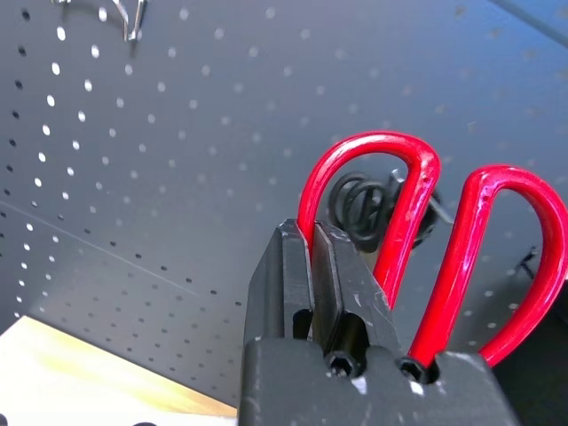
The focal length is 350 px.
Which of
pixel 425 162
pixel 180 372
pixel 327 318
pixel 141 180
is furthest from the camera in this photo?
pixel 180 372

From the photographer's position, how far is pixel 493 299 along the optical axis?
0.917 ft

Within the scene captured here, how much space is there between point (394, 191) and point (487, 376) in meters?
0.164

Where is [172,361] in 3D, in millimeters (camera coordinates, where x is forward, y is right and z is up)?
(359, -113, -151)

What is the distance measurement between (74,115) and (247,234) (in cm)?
15.4

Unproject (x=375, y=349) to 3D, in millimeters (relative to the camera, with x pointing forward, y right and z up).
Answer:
(64, 17, -25)

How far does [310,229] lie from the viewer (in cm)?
11.5

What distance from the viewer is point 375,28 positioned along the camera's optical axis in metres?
0.204

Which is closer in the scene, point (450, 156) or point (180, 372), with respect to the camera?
point (450, 156)

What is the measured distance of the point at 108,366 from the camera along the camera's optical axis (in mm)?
355

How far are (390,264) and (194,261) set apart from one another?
0.215 m

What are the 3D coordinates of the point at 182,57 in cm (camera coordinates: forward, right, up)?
(22.5, -6.4, 10.2)

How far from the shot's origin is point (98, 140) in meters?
0.259

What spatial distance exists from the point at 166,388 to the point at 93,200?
0.210 m

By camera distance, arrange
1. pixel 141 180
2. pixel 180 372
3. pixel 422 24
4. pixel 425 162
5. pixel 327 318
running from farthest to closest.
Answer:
pixel 180 372
pixel 141 180
pixel 422 24
pixel 425 162
pixel 327 318

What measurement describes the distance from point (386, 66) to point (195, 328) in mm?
276

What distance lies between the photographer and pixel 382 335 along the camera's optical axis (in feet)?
0.231

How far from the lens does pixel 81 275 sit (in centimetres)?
32.1

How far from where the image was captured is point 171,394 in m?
0.358

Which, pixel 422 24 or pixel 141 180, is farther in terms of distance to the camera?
pixel 141 180

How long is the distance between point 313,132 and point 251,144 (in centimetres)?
4.4

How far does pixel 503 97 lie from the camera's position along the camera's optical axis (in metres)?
0.212

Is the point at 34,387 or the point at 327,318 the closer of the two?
the point at 327,318
